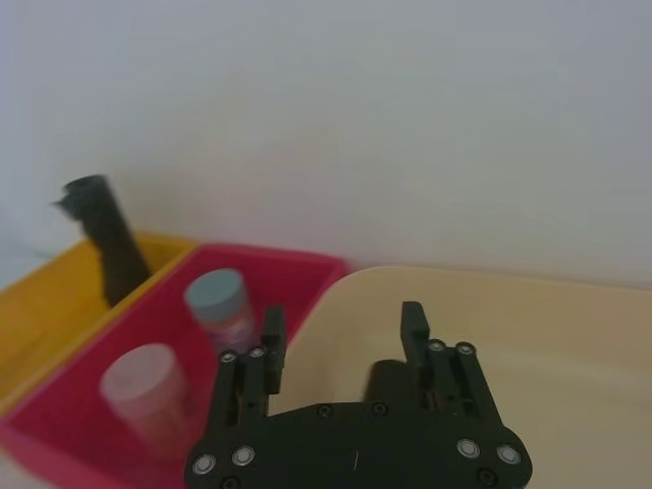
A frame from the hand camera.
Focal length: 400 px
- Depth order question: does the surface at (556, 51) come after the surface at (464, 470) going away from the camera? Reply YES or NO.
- YES
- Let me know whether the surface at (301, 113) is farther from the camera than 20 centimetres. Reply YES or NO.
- YES
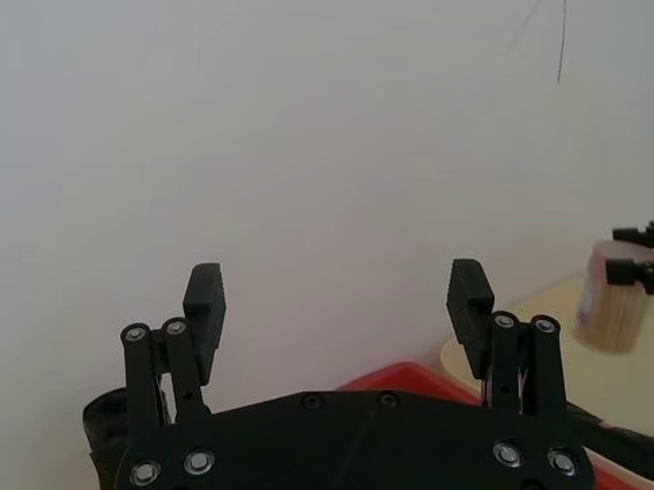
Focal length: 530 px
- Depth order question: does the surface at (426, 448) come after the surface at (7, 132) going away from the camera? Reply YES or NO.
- NO
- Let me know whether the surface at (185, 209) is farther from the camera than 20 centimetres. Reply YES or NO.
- YES
